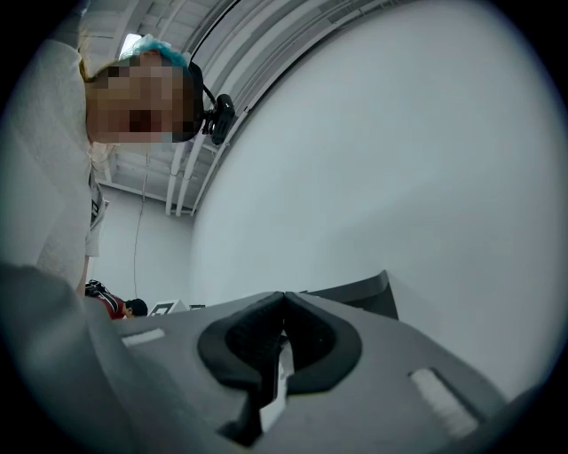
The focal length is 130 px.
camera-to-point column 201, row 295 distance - 108.9 centimetres
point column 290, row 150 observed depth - 49.4 centimetres
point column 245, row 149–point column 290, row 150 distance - 63.7 centimetres
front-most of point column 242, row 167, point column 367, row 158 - point column 367, row 158
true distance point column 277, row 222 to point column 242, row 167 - 63.5 centimetres
